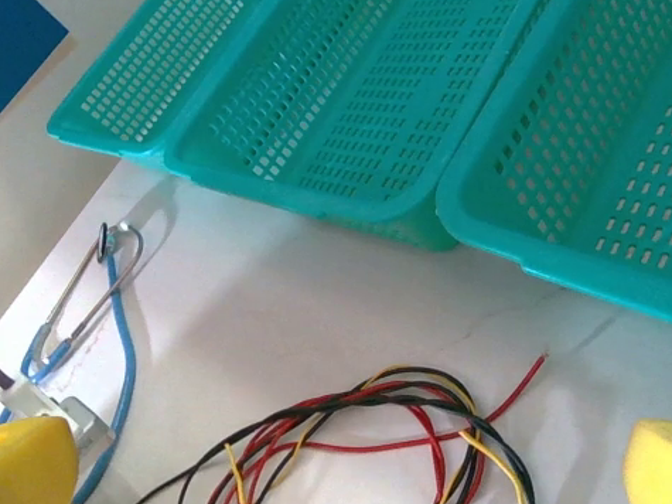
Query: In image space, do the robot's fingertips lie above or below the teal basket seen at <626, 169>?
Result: In the shot, the robot's fingertips are below the teal basket seen at <626, 169>.
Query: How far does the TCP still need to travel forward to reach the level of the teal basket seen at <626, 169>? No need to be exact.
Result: Something like 27 centimeters.
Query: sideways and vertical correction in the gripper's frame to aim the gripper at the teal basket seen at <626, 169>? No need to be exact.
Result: It's 18 centimeters to the right and 4 centimeters down in the gripper's frame.
